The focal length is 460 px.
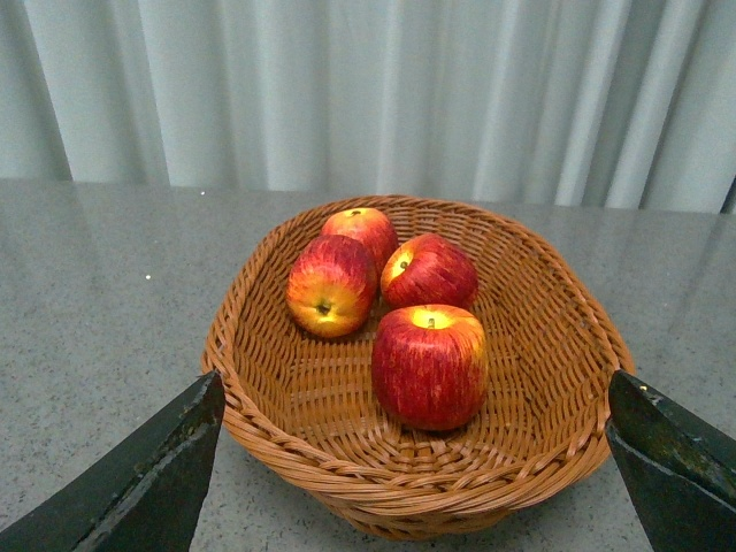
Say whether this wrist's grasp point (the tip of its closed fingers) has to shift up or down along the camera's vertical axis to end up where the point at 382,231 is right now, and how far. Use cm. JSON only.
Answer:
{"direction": "up", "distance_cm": 6.3}

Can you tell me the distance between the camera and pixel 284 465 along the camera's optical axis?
179 millimetres

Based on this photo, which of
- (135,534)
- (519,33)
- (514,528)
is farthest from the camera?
(519,33)

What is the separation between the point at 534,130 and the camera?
2.088 feet

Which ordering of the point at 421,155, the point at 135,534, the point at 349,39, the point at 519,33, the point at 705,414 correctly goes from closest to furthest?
the point at 135,534, the point at 705,414, the point at 519,33, the point at 349,39, the point at 421,155

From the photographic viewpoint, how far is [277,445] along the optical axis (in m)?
0.185

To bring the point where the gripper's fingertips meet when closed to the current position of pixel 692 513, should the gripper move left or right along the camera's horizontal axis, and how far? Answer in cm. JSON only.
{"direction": "right", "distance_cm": 4.5}

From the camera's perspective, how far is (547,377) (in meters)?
0.288

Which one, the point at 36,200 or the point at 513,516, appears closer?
the point at 513,516

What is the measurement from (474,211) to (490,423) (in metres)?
0.219

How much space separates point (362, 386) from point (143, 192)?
511 millimetres

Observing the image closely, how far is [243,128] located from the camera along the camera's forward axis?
667 mm

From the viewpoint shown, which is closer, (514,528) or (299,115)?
(514,528)

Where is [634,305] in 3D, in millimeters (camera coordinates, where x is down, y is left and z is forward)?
(21, -246, 421)

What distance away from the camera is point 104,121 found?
0.658 meters

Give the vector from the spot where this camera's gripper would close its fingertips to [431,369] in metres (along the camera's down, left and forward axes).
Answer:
(0.023, -0.024, 0.134)

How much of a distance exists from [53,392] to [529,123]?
61.3 centimetres

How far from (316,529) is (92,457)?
0.137 metres

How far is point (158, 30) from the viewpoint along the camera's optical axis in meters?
0.571

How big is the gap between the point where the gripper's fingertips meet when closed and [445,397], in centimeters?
14.5

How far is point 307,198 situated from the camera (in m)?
0.647

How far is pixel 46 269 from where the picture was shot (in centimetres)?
44.7

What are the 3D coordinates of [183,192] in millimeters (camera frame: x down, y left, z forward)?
(-129, 263, 654)

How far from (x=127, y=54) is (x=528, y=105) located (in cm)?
55.8

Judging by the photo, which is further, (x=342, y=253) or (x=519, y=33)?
(x=519, y=33)

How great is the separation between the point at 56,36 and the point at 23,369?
0.496m

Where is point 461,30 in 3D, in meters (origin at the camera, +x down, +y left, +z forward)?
(-0.322, -0.120, 0.582)
